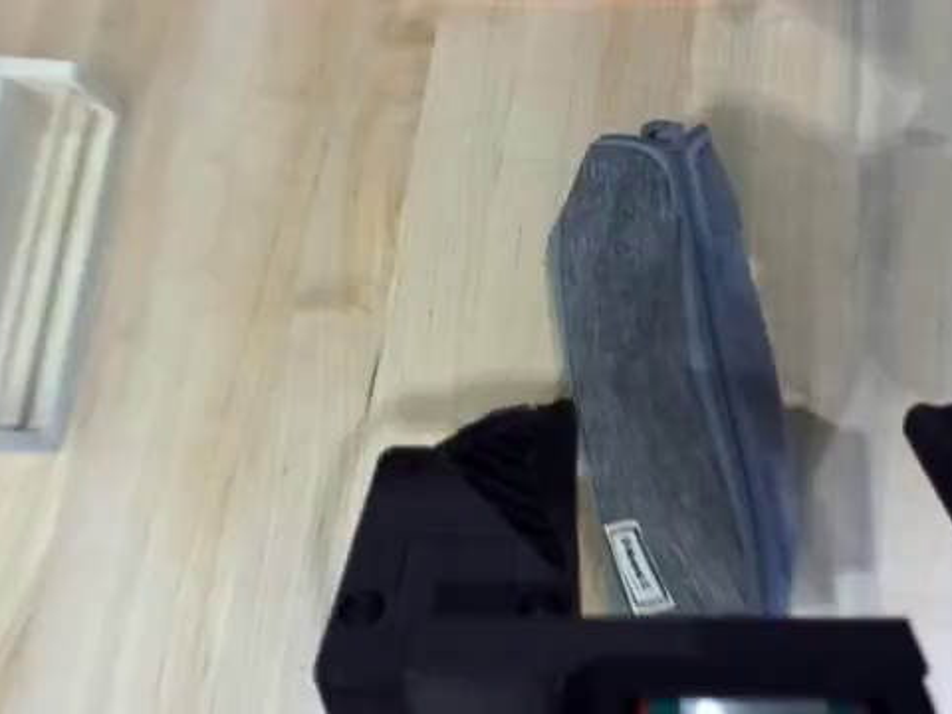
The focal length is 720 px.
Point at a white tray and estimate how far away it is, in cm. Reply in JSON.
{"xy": [20, 260], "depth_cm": 35.0}
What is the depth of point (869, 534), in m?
0.336
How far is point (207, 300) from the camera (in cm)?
36.0
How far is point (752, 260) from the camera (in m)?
0.361
